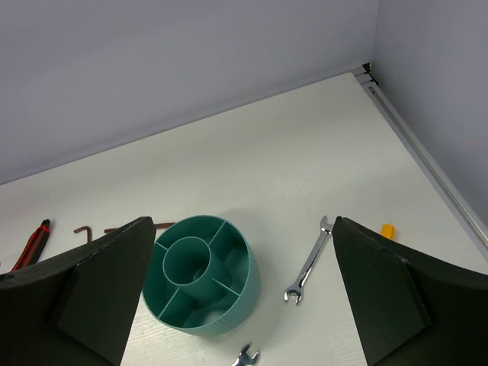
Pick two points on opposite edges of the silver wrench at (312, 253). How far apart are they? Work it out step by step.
Actual size ~ 12.2 cm
Endpoints: (292, 295), (327, 223)
Size in the image = sqrt((327 - 292)**2 + (295 - 223)**2) = 80 px
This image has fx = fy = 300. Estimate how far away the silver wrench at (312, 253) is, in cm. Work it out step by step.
Distance from the camera = focal length * actual size / size in the image = 300 * 12.2 / 80 = 45.8 cm
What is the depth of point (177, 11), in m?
0.516
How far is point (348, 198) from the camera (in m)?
0.484
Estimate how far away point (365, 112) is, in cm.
57.6
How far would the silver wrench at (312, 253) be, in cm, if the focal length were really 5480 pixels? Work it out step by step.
Distance from the camera = focal length * actual size / size in the image = 5480 * 12.2 / 80 = 835.7 cm
